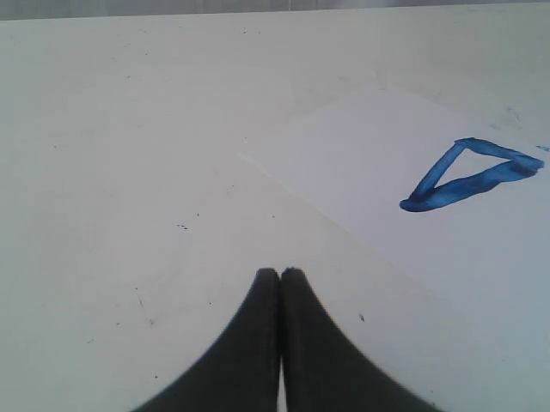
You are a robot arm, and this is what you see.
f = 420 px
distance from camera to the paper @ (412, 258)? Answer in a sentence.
The paper @ (412, 258) appears at a camera distance of 30.2 cm.
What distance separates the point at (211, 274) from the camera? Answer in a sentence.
The distance between the lens and the point at (211, 274) is 29.0 cm.
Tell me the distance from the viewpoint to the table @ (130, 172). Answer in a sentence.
The distance from the camera to the table @ (130, 172) is 37.7 cm.
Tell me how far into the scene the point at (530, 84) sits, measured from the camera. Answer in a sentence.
The point at (530, 84) has a depth from the camera of 50.2 cm.
